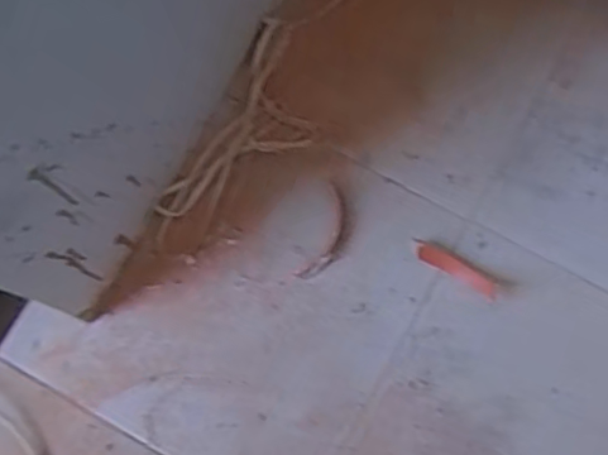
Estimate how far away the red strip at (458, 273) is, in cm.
60.4
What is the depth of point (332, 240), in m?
0.60
